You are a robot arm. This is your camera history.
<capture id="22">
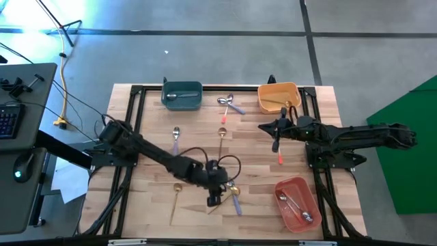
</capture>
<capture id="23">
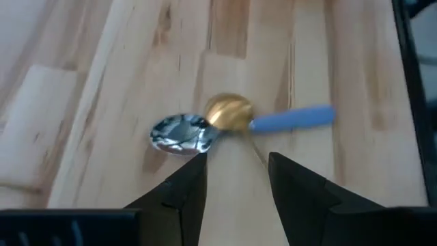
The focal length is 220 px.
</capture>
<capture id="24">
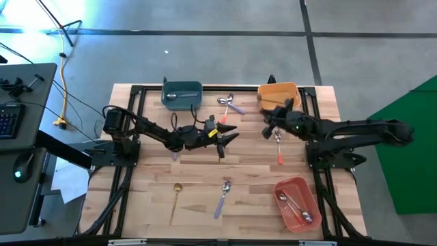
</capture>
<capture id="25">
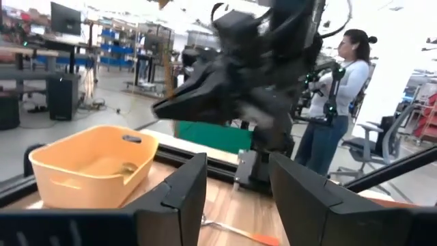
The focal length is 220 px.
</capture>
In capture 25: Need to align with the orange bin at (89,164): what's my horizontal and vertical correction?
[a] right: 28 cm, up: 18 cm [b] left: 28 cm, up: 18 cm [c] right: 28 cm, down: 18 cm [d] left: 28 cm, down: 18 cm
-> [d] left: 28 cm, down: 18 cm
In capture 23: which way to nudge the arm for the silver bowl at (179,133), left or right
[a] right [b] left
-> [b] left
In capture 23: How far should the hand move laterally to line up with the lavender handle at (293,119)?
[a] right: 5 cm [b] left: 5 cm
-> [a] right: 5 cm
